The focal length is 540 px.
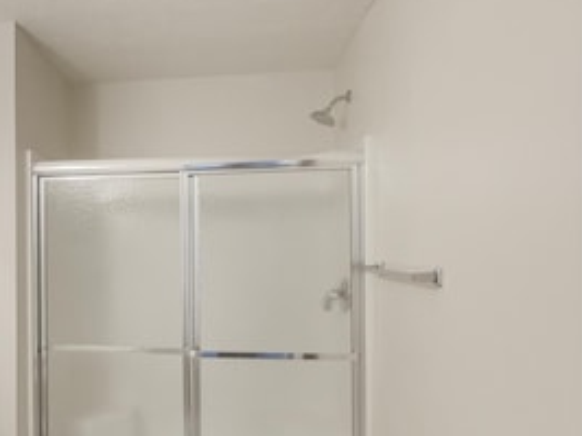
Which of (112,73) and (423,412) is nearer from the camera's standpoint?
(423,412)

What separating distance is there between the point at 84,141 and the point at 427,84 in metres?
2.01

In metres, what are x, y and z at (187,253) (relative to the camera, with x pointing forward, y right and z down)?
(2.40, -0.49, 0.16)

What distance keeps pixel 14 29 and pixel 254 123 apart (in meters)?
1.45

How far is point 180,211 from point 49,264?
0.66 metres

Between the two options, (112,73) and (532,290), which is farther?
(112,73)

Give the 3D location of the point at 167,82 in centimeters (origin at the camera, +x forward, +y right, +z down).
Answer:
(313, -74, -79)

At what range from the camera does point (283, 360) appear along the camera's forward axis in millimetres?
2425

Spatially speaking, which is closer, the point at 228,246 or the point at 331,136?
the point at 228,246

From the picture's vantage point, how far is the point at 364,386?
2408 millimetres

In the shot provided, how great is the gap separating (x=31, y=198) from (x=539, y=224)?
1886 millimetres

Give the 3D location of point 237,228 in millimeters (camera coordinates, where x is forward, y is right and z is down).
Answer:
(2455, -267, 54)

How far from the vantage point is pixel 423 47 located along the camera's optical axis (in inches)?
71.2

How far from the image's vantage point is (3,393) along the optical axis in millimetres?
1955

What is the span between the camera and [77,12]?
6.85 feet

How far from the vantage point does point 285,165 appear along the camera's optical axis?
246cm

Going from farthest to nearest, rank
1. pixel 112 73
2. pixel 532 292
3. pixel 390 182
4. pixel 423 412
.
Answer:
pixel 112 73, pixel 390 182, pixel 423 412, pixel 532 292

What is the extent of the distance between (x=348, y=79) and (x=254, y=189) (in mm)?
760

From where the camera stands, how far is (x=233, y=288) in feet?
7.98

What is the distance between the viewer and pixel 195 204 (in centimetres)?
242

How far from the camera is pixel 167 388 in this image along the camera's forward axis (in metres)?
2.35

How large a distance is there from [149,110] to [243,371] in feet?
5.30

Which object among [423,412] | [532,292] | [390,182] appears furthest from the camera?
[390,182]
